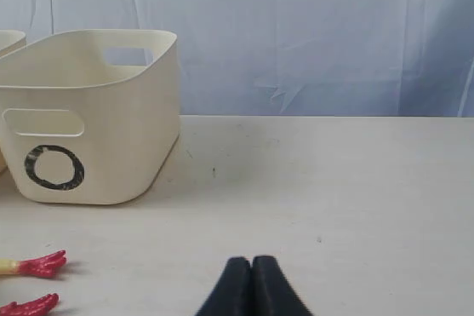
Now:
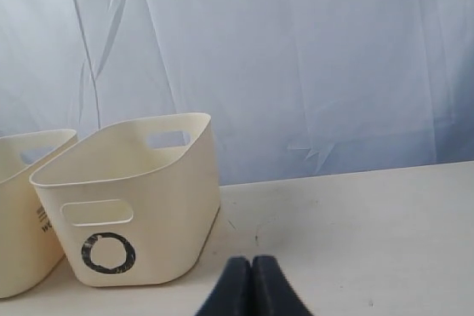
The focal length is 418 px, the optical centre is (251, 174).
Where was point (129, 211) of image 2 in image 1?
[80, 125]
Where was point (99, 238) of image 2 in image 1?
[44, 150]
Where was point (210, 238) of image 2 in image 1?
[165, 165]
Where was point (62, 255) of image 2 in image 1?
[5, 166]
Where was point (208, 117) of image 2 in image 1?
[174, 36]
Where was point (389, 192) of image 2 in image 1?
[349, 139]
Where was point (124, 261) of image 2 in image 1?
[72, 177]
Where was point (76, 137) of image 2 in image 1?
[24, 40]
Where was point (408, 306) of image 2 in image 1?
[354, 245]
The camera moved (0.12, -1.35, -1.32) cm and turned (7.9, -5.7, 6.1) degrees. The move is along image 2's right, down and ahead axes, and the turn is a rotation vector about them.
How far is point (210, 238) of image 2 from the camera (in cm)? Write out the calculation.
Same point in image 1: (165, 165)
Lens distortion: small
With the camera's turn undone = (165, 165) rotated by (-7.9, 5.7, -6.1) degrees = (210, 229)
Disparity in y = 229 - 238 = -9 px, too small to triangulate
Estimated depth: about 58.0 cm
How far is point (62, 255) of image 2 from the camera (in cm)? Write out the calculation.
Same point in image 1: (5, 166)
Lens distortion: small
With the camera's turn undone = (5, 166) rotated by (-7.9, 5.7, -6.1) degrees = (59, 246)
Disparity in y = 246 - 255 = -9 px, too small to triangulate
Estimated depth: about 59.0 cm
